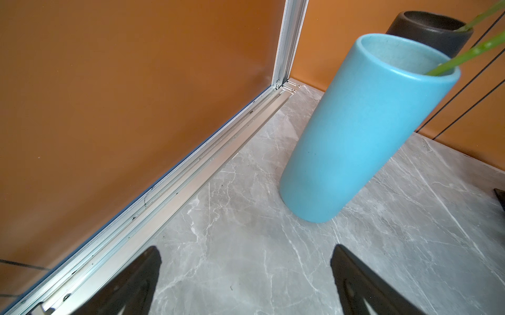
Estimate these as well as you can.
Along the gripper's pointing direction, the black vase lies ahead of the fingertips by 15.2 centimetres.
As shown by the wrist cam, the gripper reaches the black vase in aim by moving up.
To center on the black vase, the arm must translate right.
